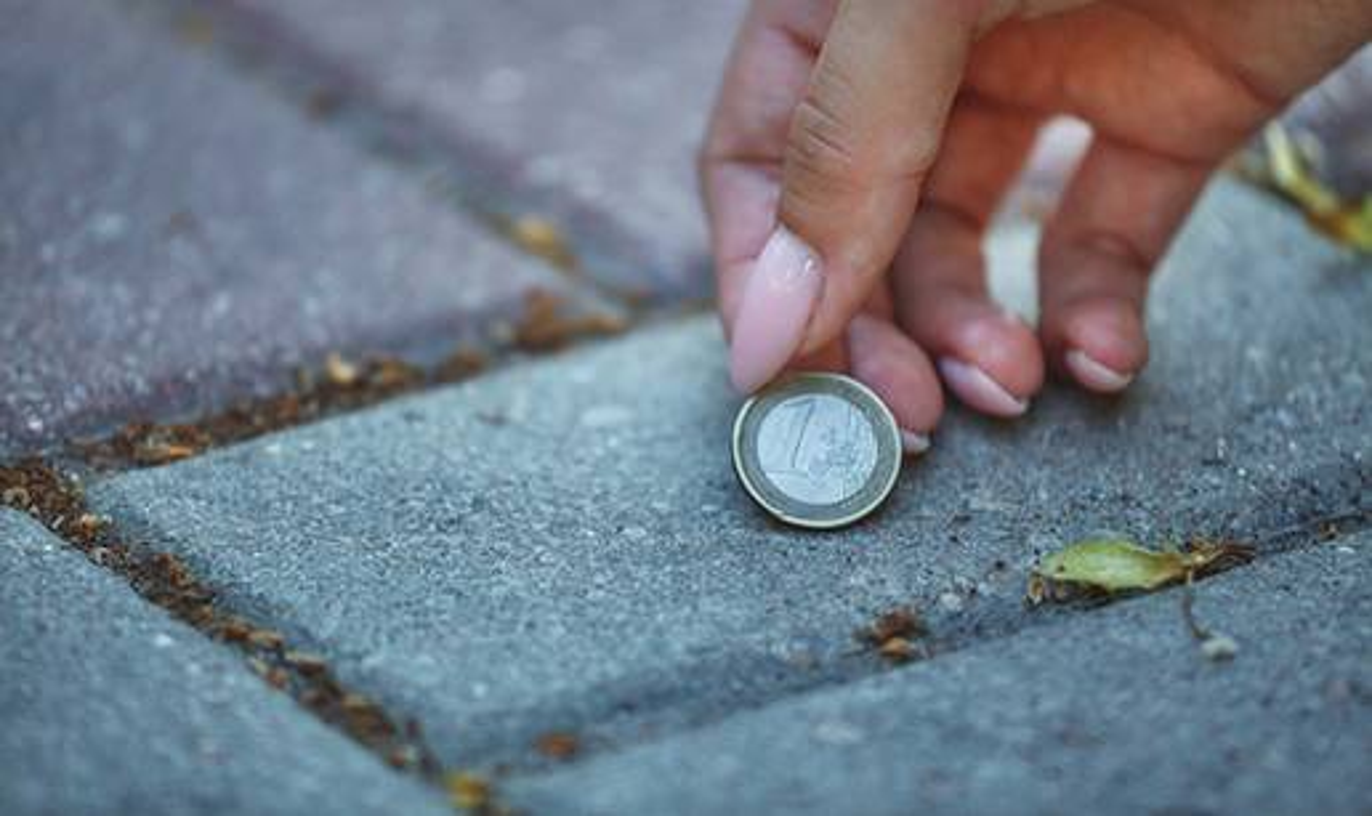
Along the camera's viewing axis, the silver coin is 37.4 centimeters out.
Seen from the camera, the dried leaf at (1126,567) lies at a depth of 35.3 centimeters.
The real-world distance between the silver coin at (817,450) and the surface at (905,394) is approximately 1.7 centimeters.
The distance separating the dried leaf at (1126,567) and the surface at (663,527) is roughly 6.3 centimeters.
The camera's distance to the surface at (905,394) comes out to 38.3 centimeters.
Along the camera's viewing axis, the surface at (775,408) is 38.0 centimeters out.
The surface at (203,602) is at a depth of 34.8 centimeters.
